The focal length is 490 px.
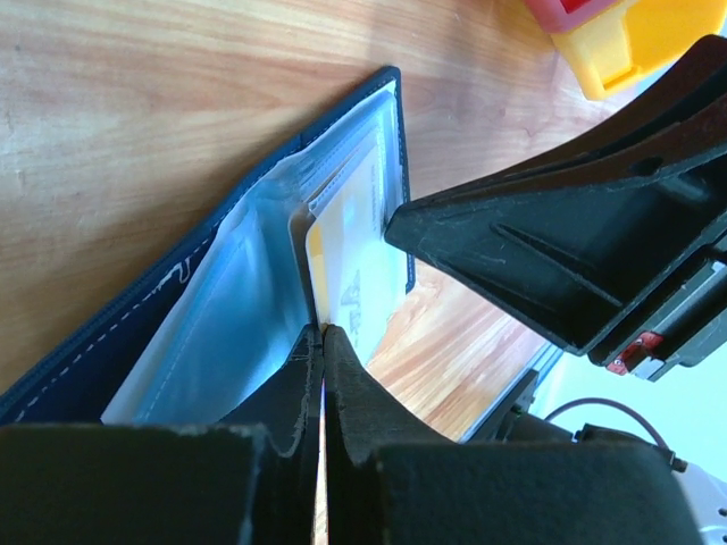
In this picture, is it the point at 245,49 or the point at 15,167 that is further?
the point at 245,49

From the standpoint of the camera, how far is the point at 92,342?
0.10 meters

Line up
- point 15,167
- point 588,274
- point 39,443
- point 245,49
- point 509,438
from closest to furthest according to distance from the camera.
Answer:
point 39,443
point 15,167
point 245,49
point 588,274
point 509,438

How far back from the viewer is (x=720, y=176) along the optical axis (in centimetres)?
14.3

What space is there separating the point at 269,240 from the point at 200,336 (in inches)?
1.21

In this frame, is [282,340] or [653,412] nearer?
[282,340]

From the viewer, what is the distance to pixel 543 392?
2.170 feet

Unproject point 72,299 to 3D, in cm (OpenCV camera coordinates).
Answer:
(-6.4, 0.6, 10.2)

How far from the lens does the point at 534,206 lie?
161 millimetres

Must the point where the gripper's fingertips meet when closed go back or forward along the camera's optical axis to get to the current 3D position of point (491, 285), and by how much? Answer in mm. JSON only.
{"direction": "forward", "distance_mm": 31}

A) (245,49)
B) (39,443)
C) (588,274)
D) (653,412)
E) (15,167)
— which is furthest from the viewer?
(653,412)

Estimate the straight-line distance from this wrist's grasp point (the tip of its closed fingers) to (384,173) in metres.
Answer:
0.06

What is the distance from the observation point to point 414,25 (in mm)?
178

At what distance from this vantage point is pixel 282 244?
12.9cm

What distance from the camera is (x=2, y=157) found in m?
0.08

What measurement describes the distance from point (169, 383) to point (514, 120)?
25.1 cm

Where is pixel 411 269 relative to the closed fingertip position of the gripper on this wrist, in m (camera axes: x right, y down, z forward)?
(0.034, -0.020, 0.078)

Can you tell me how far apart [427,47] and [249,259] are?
11.8 cm

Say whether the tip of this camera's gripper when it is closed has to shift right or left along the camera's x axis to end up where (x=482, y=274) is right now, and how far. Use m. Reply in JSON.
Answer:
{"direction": "right", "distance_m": 0.055}

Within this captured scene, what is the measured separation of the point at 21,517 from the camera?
0.091 feet

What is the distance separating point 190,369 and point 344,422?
54mm

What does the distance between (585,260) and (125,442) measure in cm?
16.5

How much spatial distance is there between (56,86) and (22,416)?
0.07m

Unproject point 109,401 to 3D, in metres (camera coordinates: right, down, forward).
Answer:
(-0.056, 0.028, 0.103)

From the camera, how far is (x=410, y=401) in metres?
0.29

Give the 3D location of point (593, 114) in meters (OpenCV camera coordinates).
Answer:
(0.199, -0.138, 0.442)

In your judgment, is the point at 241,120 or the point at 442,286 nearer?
the point at 241,120
